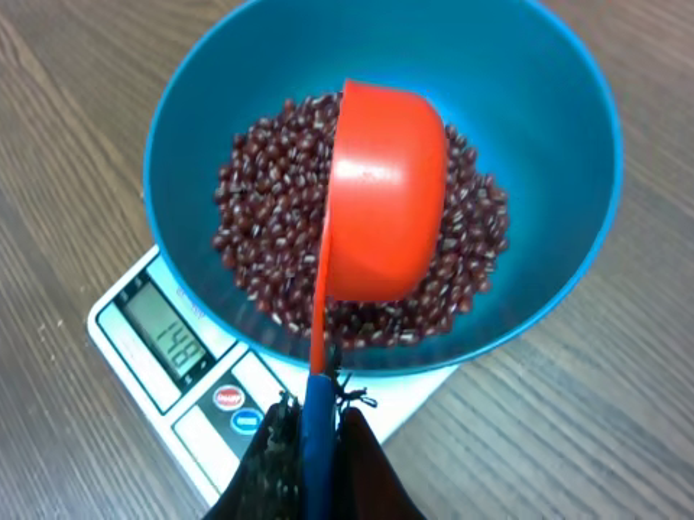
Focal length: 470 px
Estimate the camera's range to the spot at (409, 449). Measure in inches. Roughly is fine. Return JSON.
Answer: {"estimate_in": 9}
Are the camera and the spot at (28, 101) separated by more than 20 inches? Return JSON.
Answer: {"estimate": false}
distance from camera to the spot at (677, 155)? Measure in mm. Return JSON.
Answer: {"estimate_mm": 269}
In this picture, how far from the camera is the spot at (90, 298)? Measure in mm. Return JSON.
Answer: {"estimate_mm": 266}
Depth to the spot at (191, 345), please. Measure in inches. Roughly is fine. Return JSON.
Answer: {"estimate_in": 9}
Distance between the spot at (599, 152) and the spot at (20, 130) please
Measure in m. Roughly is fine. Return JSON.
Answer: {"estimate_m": 0.35}
